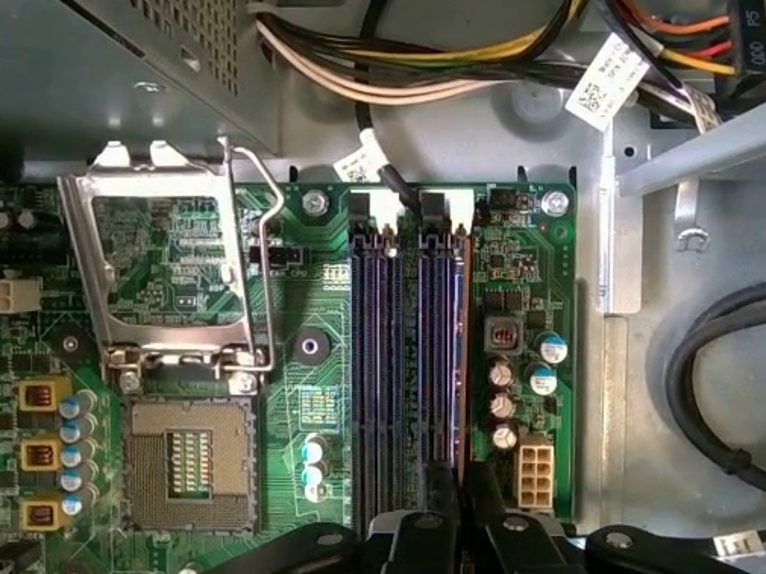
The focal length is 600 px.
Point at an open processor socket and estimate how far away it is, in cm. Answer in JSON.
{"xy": [191, 460], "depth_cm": 18.4}
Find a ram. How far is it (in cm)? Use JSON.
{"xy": [461, 363], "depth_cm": 17.1}
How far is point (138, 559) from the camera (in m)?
0.186
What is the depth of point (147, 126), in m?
0.144
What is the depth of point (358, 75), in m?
0.174
